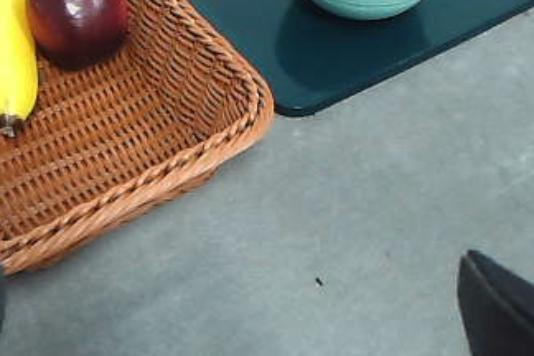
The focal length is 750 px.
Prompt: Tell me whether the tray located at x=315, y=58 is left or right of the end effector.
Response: Right, as far as I can tell.

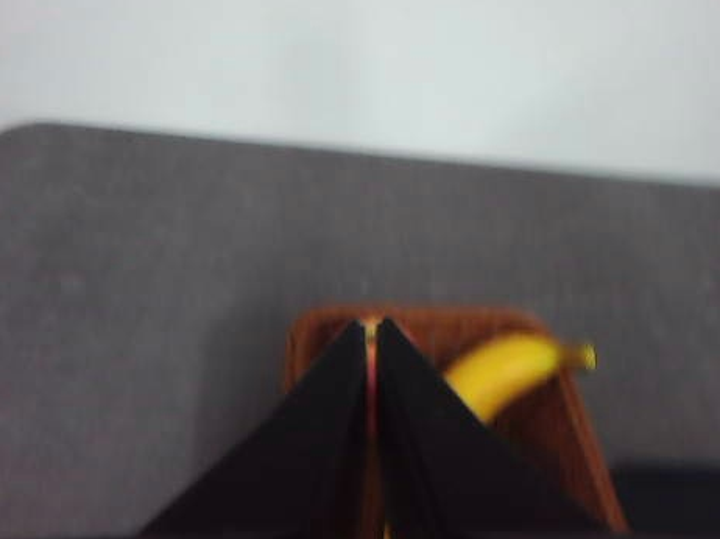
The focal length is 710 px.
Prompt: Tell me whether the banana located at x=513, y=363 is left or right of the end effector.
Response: Right, as far as I can tell.

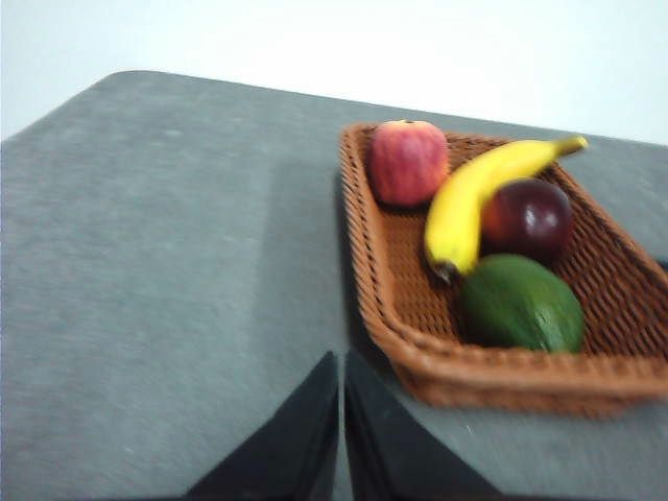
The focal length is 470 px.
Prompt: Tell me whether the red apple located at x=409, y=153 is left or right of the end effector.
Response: Right, as far as I can tell.

